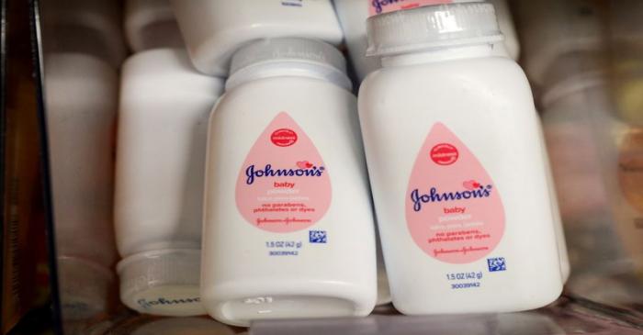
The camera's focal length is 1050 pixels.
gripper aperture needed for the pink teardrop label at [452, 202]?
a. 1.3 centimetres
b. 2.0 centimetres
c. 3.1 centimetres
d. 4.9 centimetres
c. 3.1 centimetres
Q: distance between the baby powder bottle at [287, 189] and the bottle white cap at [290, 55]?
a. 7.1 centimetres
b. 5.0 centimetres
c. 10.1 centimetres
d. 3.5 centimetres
b. 5.0 centimetres
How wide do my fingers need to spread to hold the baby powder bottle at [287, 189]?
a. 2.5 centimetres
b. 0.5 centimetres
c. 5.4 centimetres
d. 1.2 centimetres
c. 5.4 centimetres
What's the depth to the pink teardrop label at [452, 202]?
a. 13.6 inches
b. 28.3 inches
a. 13.6 inches
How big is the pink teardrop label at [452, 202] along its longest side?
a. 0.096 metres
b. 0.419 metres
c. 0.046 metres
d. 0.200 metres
c. 0.046 metres
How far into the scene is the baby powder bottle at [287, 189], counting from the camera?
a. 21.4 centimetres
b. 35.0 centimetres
b. 35.0 centimetres
